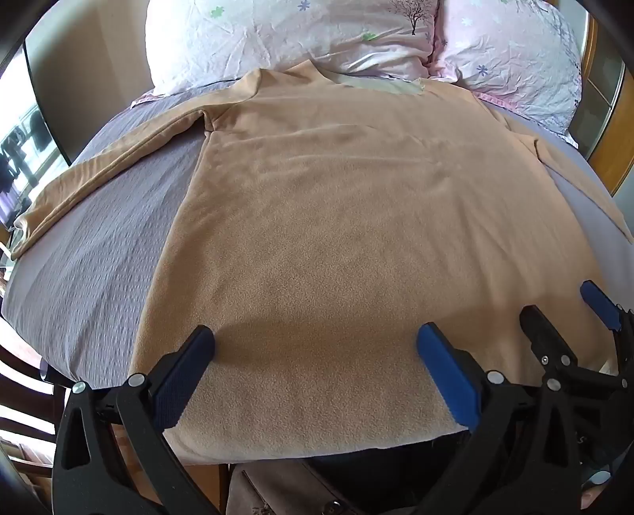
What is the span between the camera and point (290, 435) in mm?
87

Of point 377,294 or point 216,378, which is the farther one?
point 377,294

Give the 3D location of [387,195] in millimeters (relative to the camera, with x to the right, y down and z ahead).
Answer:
(50, -43, 160)

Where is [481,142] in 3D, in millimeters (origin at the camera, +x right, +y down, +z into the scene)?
(198, -137, 217)

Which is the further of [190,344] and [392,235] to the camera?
[392,235]

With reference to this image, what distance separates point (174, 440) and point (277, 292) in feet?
0.323

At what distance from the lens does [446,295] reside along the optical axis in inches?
4.78

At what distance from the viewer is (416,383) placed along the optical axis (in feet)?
0.322

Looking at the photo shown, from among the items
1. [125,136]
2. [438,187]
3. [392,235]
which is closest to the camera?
[392,235]

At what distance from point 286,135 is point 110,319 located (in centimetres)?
20.4

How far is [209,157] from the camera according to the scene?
0.602 feet

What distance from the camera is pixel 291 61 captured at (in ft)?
0.965

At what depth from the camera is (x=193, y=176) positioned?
169mm

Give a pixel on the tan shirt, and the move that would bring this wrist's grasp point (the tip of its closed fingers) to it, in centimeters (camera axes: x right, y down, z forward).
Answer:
(337, 222), offset (1.4, -5.7, 1.7)

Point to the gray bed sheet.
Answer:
(103, 245)

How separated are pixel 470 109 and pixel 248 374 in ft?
1.425

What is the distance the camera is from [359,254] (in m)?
0.135

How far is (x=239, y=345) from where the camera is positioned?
0.109 metres
